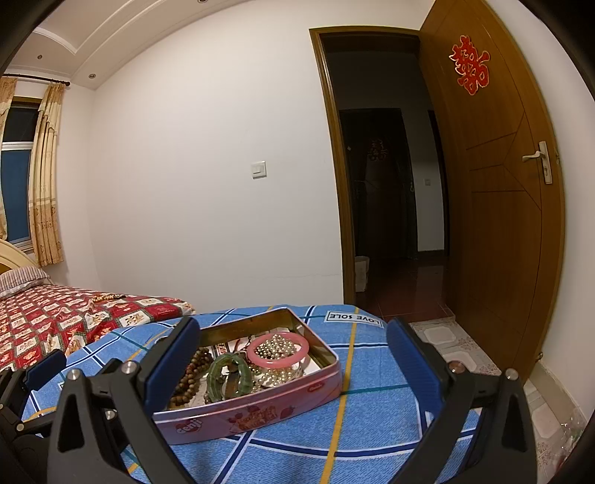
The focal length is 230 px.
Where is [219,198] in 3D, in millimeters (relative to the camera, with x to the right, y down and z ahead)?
(-454, -356, 1374)

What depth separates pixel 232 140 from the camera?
1.28 meters

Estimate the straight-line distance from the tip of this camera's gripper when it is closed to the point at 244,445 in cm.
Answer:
14.3

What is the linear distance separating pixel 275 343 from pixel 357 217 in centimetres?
271.2

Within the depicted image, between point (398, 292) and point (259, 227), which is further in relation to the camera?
point (398, 292)

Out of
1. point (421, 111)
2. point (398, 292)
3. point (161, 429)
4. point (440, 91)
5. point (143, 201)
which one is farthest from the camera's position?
point (421, 111)

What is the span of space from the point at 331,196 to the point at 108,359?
4.063 ft

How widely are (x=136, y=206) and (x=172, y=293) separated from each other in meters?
0.77

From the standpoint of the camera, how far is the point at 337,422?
0.548 feet

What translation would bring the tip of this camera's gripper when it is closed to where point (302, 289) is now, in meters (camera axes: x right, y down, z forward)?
(0.073, 0.178, 1.277)

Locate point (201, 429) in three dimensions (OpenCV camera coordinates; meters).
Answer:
(-0.080, 0.157, 0.148)

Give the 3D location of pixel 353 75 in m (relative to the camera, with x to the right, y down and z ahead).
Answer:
(0.876, -2.471, 2.347)

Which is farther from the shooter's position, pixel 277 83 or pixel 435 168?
pixel 435 168

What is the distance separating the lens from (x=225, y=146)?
50.94 inches

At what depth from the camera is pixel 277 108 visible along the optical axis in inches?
46.66

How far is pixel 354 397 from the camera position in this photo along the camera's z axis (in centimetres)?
19.2

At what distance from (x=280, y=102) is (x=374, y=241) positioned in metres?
2.14

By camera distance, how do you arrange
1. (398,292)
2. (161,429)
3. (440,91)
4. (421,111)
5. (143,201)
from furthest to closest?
(421,111)
(398,292)
(143,201)
(440,91)
(161,429)

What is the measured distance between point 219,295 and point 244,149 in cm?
98.5

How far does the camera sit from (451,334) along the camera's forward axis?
1.09 meters

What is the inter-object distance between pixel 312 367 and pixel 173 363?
8.14 inches

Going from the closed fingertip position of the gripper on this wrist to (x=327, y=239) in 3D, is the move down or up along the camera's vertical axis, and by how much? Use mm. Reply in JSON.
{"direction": "up", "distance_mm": 121}

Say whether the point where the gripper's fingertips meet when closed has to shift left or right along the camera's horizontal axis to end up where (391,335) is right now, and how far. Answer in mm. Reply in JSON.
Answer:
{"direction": "right", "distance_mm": 48}

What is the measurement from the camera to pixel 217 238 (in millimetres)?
1431

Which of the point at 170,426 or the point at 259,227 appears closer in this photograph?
the point at 170,426

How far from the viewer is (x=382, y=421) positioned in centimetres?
15.2

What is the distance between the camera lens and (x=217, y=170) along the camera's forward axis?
4.384 feet
